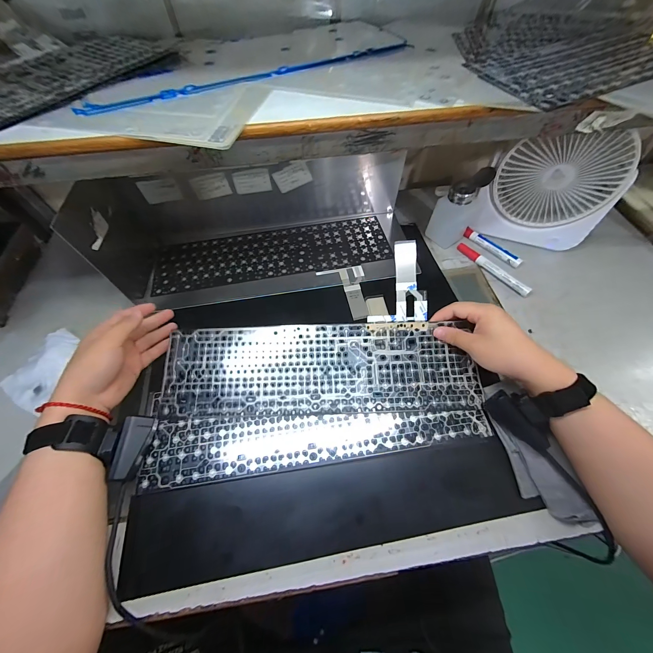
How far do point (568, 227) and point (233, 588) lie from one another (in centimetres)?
69.3

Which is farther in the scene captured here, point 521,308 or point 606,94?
point 521,308

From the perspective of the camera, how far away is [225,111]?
10.49 inches

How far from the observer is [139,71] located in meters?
0.312

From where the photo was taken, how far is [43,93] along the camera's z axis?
0.287 meters

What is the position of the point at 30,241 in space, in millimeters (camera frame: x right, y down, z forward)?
(-599, -173, 561)

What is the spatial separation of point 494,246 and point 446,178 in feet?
0.799

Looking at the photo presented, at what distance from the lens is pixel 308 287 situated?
1.547ft

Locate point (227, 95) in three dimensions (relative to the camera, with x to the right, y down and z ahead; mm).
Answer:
(-103, -240, 288)

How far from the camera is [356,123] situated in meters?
0.261

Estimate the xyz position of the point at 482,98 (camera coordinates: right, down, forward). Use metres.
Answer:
(0.155, -0.225, 0.274)

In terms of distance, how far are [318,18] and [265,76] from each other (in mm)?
193

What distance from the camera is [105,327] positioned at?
0.348 meters

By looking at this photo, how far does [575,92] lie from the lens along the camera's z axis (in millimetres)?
273

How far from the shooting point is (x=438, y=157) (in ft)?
1.969

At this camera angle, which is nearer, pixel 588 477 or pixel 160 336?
pixel 588 477

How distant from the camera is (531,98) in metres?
0.270

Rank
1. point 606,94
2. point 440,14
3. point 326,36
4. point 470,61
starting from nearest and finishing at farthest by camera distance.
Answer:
1. point 606,94
2. point 470,61
3. point 326,36
4. point 440,14

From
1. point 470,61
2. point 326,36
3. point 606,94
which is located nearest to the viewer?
point 606,94

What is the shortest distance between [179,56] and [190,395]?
421mm

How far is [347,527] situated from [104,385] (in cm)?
32.5

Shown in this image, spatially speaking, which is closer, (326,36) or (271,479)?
(271,479)

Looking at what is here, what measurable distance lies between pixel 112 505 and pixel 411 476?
331 mm
